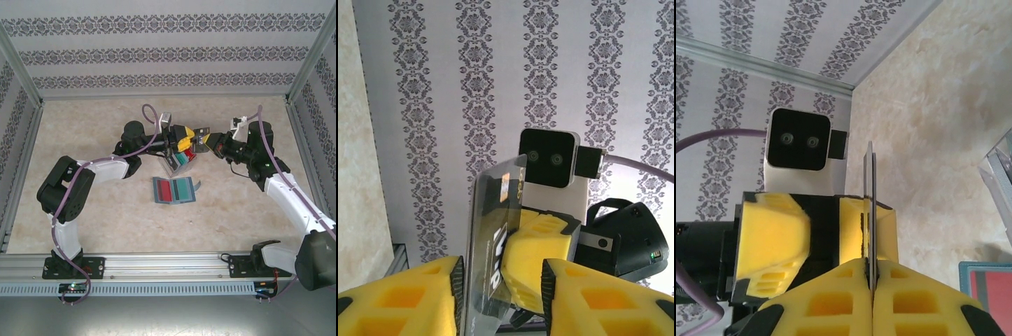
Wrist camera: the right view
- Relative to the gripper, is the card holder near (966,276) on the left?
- No
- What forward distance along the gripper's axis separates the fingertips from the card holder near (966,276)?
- 159 millimeters ahead.
